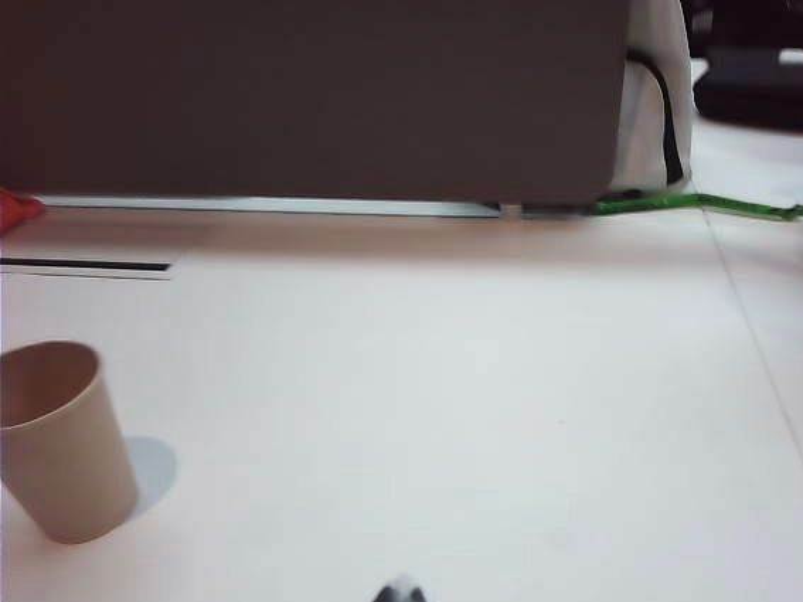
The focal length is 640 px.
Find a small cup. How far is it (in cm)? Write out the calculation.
Location: (64, 461)
Edges: (30, 346), (86, 540)
Apparent size = √((86 − 30)² + (540 − 346)²) = 202 px
Physical size ≈ 11.2 cm
Depth = focal length × physical size / apparent size = 640 × 11.2 / 202 = 35.5 cm
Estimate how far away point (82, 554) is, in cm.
35.4
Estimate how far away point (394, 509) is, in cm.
37.3
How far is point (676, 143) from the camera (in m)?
0.70
